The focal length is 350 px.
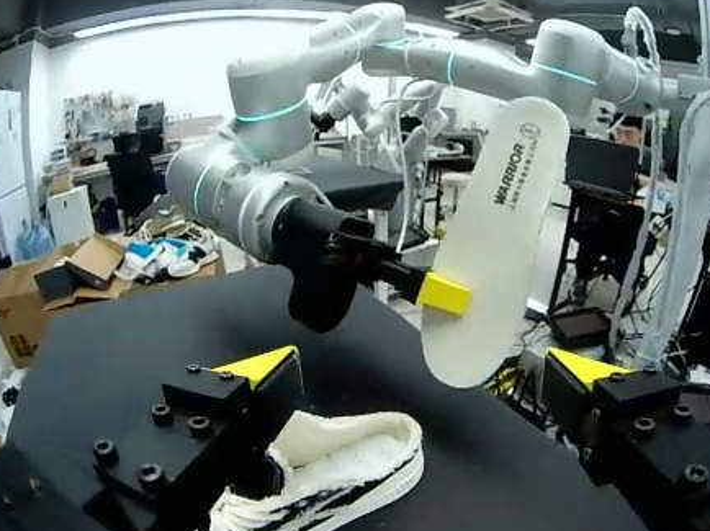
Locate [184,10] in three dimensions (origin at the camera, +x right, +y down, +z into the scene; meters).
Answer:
(-2.413, -3.078, 3.134)

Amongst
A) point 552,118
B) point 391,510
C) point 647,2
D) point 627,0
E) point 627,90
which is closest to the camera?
point 552,118

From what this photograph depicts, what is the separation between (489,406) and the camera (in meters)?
0.36

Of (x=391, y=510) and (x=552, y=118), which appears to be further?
(x=391, y=510)

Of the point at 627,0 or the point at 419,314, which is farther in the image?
the point at 627,0

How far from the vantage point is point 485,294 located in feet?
0.84

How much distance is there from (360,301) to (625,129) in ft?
5.58

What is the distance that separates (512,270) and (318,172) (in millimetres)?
1580

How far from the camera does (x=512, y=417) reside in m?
0.34

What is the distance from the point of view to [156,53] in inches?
132.35

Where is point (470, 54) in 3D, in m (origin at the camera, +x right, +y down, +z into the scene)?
(0.184, -0.360, 0.486)

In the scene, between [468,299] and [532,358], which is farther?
[532,358]

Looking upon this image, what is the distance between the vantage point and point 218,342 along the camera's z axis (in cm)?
50.0

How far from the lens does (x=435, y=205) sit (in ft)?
8.28

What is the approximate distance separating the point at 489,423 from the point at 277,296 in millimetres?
421

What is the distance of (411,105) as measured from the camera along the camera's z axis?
136.6 centimetres

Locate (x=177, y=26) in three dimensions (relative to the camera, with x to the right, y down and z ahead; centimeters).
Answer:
(-254.3, -295.2, 330.8)

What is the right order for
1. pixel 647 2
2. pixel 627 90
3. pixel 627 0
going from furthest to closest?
1. pixel 627 0
2. pixel 647 2
3. pixel 627 90

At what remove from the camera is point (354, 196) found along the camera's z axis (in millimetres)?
1414

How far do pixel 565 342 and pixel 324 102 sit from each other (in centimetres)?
138.0

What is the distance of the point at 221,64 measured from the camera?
3.83 m

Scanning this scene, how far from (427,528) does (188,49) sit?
5.04 meters

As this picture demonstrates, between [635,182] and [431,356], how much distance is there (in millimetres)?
1366
